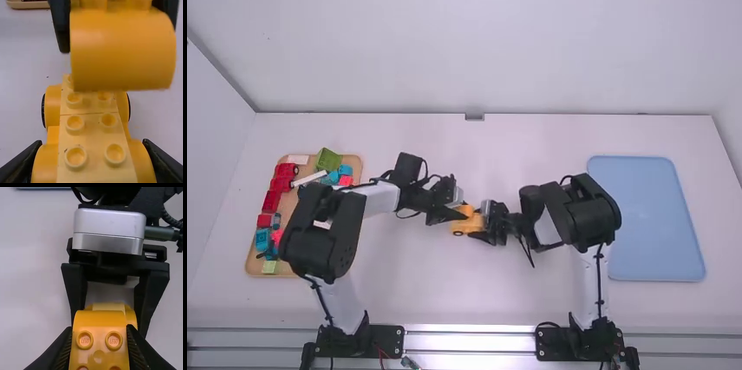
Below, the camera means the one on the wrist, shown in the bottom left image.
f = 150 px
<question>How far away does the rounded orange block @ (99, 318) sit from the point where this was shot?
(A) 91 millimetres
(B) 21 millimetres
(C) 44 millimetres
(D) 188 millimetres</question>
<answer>(A) 91 millimetres</answer>
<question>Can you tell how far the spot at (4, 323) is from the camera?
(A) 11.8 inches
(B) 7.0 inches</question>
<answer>(B) 7.0 inches</answer>
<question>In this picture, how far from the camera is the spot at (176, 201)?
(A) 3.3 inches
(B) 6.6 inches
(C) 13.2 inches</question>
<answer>(C) 13.2 inches</answer>
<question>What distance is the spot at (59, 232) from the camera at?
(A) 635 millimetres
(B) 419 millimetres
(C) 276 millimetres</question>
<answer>(C) 276 millimetres</answer>
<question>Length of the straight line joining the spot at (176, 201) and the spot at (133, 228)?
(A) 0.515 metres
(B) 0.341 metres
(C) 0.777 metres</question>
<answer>(B) 0.341 metres</answer>
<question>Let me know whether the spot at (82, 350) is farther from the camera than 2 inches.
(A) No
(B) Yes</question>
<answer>(B) Yes</answer>
